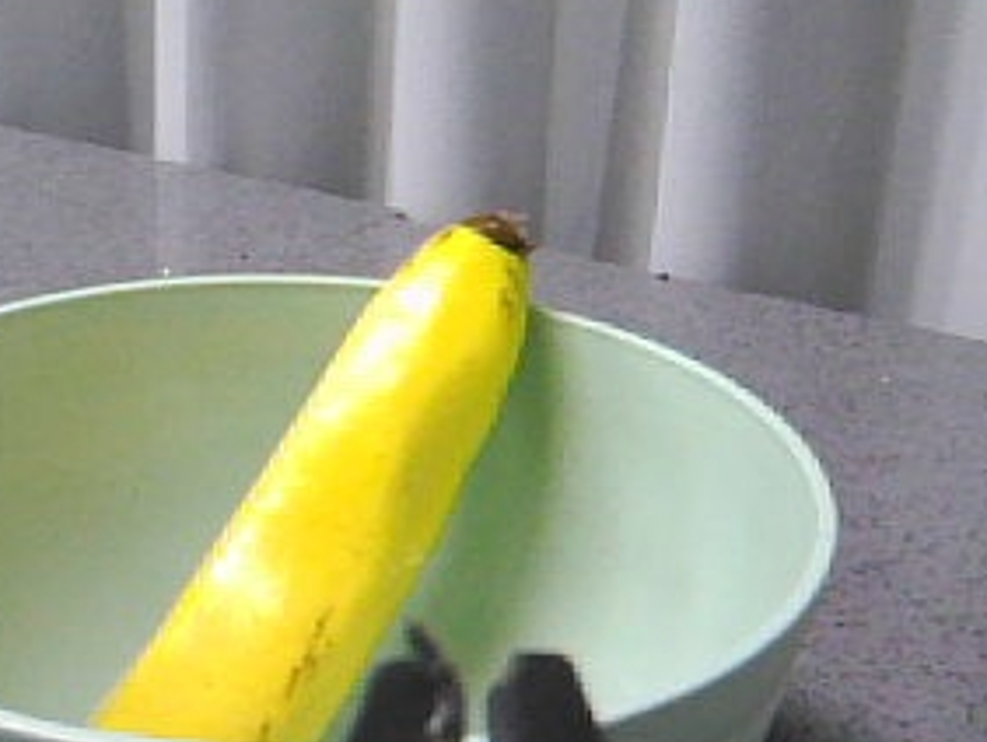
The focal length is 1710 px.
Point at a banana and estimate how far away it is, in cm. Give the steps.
Position in the image: (299, 589)
Edge pixels: (273, 450), (428, 553)
Apparent size = sqrt((428 - 273)**2 + (553 - 450)**2) = 186 px
Physical size ~ 3.9 cm
Distance = focal length * physical size / apparent size = 1710 * 3.9 / 186 = 35.9 cm
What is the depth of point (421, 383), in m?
0.366
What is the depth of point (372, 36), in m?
0.825
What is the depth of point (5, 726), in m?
0.238
